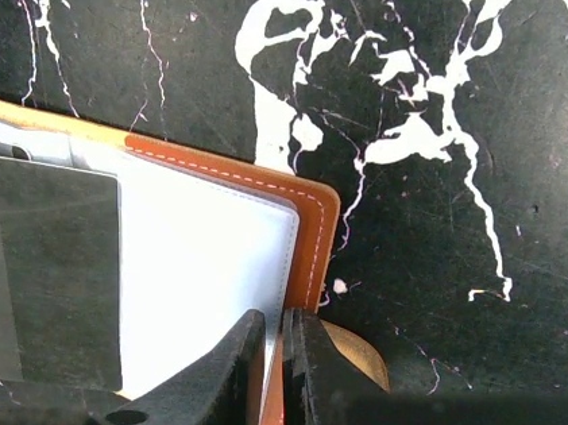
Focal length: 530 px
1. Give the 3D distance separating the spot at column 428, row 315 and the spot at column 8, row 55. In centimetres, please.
12.9 cm
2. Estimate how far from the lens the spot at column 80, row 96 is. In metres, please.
0.142 m
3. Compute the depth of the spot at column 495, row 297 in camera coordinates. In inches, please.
5.1 in
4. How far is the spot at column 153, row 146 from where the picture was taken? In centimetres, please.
14.1 cm
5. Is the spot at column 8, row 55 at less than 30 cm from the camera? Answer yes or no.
yes
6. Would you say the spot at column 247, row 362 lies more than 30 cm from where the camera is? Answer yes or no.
no
